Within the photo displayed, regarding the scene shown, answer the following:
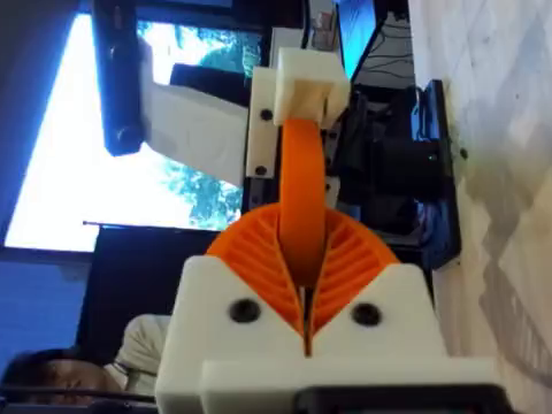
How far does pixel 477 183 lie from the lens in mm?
356

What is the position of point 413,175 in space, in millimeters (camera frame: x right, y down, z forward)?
(135, -31, 406)

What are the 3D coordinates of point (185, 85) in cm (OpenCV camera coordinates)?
(-7.0, -9.5, 33.0)

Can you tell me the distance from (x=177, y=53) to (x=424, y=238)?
9.888 feet

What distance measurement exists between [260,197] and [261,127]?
5.2cm

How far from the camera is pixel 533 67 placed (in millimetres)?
287

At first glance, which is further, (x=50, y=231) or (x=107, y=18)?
(x=50, y=231)

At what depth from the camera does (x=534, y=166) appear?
0.278 m

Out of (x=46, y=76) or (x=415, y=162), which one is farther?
(x=46, y=76)

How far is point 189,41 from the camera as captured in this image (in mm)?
3124

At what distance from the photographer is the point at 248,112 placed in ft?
0.972

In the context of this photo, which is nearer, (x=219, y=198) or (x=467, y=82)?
(x=467, y=82)

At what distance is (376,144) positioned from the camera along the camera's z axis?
416 millimetres

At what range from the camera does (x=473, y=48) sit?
0.382 m

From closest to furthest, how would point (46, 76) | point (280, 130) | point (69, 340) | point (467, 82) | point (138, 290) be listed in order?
point (280, 130), point (467, 82), point (138, 290), point (69, 340), point (46, 76)

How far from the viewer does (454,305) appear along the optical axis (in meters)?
0.381

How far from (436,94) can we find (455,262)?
0.180 meters

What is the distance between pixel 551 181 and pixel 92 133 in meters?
2.712

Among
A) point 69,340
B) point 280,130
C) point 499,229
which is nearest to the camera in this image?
point 280,130

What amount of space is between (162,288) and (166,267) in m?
0.094

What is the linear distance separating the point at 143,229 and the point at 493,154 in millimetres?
1853

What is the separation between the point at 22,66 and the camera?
2718 mm

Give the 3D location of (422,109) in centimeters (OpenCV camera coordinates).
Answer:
(16.6, -11.0, 46.7)
